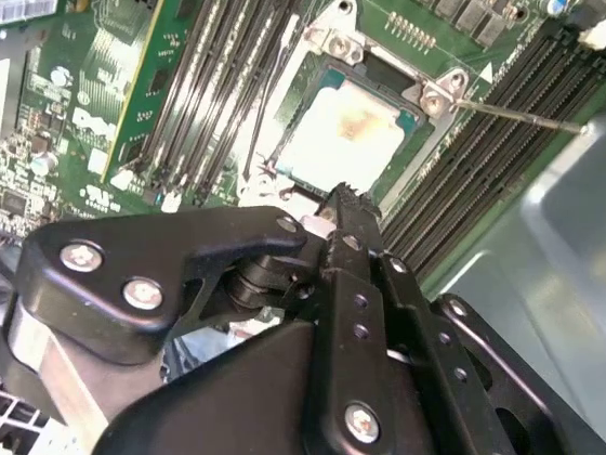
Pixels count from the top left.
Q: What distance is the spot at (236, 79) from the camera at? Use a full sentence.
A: In camera coordinates, the spot at (236, 79) has a depth of 0.184 meters.
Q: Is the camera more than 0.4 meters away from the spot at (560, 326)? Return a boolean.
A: false
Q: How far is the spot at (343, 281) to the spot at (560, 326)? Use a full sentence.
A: In the real scene, the spot at (343, 281) and the spot at (560, 326) are separated by 0.112 meters, point to point.
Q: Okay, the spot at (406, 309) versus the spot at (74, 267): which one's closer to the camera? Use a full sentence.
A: Comparing the spot at (406, 309) and the spot at (74, 267), the smaller distance from the camera belongs to the spot at (74, 267).
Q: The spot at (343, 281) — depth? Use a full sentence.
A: The spot at (343, 281) appears at a camera distance of 0.096 meters.
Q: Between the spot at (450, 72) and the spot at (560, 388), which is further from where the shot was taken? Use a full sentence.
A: Of the spot at (560, 388) and the spot at (450, 72), the camera is farther from the spot at (450, 72).
